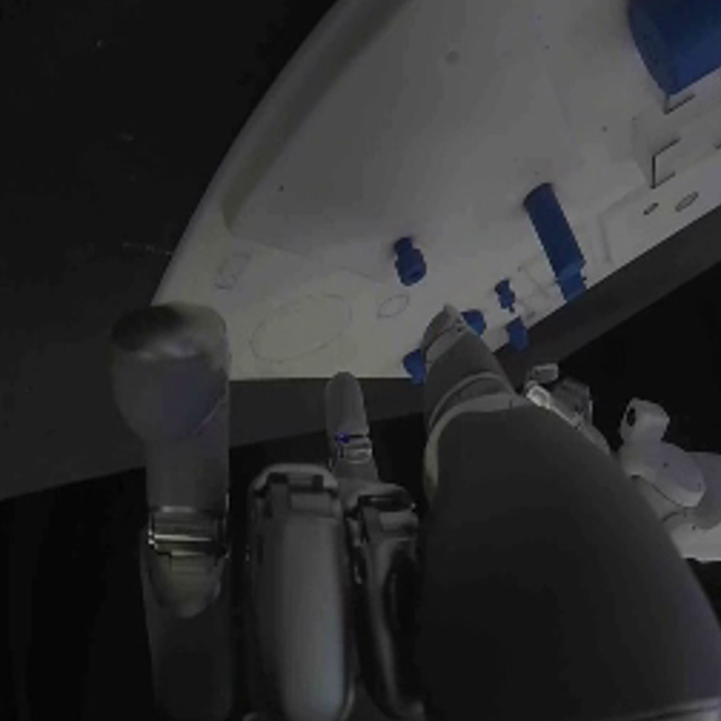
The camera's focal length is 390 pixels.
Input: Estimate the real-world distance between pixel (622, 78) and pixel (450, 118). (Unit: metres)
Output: Straight line: 0.096 metres.
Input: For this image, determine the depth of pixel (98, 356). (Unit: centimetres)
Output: 17.8 centimetres, roughly.
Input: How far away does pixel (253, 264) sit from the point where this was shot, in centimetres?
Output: It's about 16.9 centimetres away.
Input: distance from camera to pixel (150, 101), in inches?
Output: I'd estimate 4.0 inches.
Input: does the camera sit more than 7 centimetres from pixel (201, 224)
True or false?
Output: True.
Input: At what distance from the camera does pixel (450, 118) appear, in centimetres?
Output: Roughly 12.2 centimetres.
